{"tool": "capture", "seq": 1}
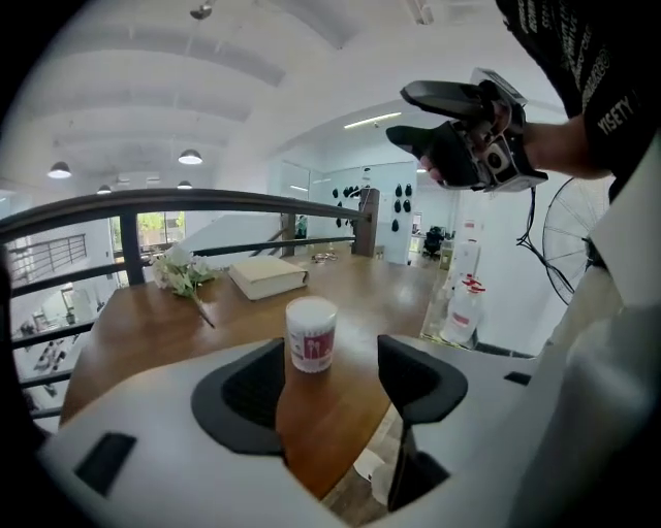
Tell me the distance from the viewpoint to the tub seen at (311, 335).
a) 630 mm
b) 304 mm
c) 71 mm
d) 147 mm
d) 147 mm
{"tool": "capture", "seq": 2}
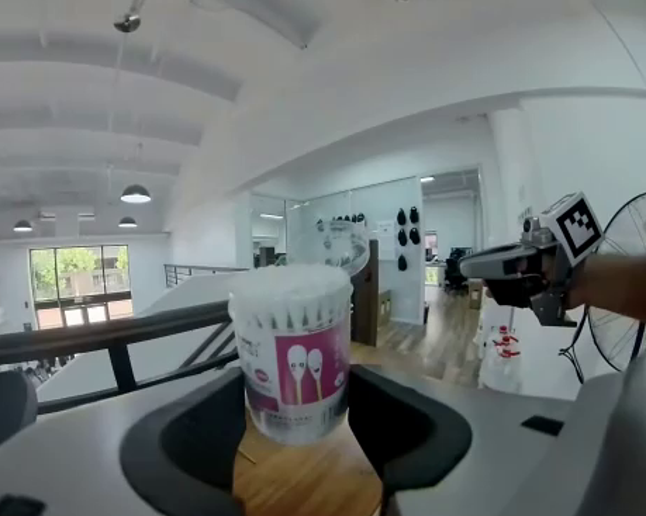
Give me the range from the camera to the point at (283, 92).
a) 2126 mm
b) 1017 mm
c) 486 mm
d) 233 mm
a) 2126 mm
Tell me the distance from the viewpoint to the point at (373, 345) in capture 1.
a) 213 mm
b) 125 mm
a) 213 mm
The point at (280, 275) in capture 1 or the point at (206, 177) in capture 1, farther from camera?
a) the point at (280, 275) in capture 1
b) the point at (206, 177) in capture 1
b) the point at (206, 177) in capture 1
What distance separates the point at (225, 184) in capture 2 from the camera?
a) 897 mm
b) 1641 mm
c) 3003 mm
c) 3003 mm
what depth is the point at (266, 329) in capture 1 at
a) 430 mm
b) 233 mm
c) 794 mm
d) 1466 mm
b) 233 mm
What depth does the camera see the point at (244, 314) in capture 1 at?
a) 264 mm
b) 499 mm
a) 264 mm
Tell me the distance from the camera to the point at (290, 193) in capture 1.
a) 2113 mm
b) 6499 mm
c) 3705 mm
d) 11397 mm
c) 3705 mm
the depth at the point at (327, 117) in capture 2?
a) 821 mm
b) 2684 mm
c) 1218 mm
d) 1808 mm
d) 1808 mm
